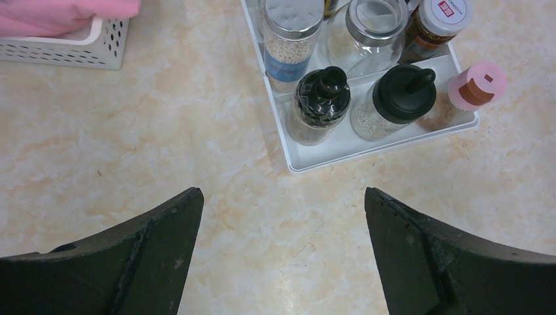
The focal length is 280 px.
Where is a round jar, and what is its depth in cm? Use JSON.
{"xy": [292, 16], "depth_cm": 26.3}
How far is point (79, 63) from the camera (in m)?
0.38
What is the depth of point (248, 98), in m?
0.41
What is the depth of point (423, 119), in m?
0.41
